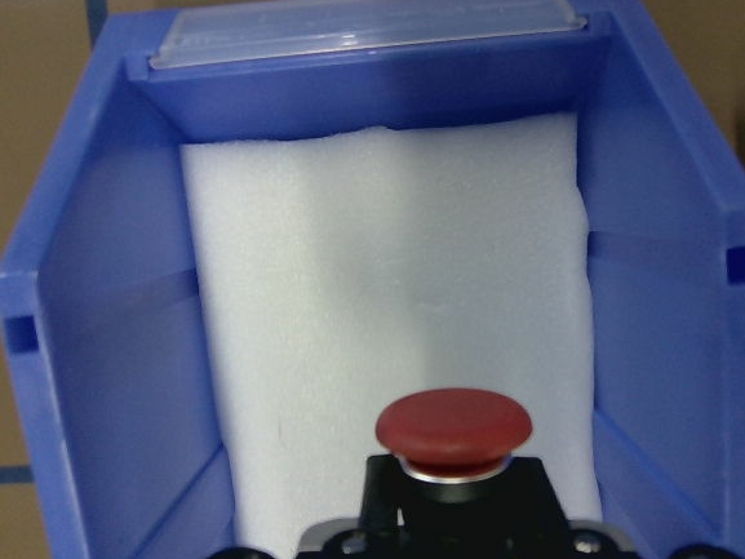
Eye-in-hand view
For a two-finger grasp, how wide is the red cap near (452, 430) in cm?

The span of the red cap near (452, 430) from edge to edge is 4 cm.

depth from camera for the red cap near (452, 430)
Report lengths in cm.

The z-distance from the camera to the red cap near (452, 430) is 15 cm.

